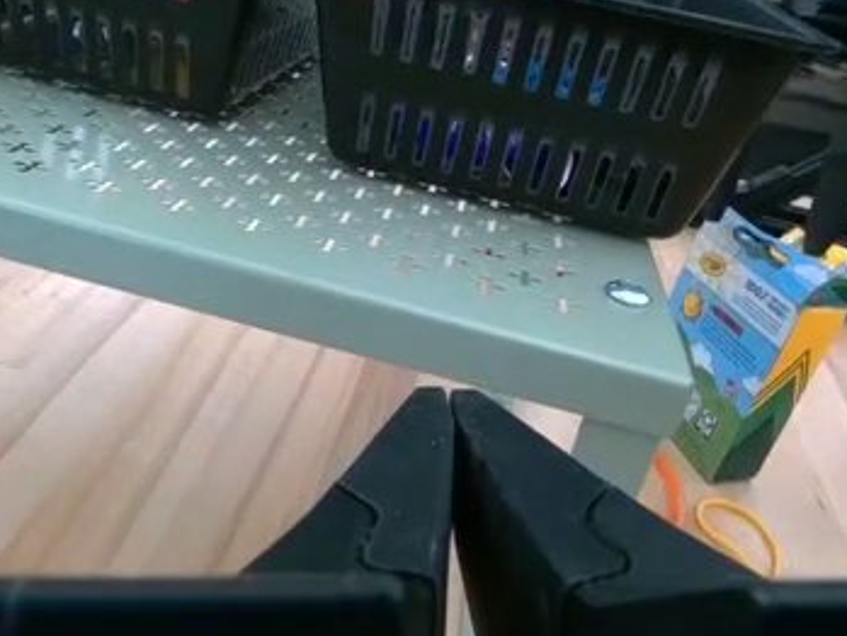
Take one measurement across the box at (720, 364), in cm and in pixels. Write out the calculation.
Physical span: about 10.5 cm
Endpoints: (678, 440), (788, 246)
Span in the image = sqrt((788 - 678)^2 + (440 - 246)^2) = 223 px
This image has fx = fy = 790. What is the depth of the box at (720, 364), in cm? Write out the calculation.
Distance from the camera = focal length * physical span / span in the image = 790 * 10.5 / 223 = 37.2 cm
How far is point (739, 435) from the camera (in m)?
0.352
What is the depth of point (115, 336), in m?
0.376
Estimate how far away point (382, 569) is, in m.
0.060
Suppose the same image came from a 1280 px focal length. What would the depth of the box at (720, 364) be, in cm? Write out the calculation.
Distance from the camera = focal length * physical span / span in the image = 1280 * 10.5 / 223 = 60.3 cm
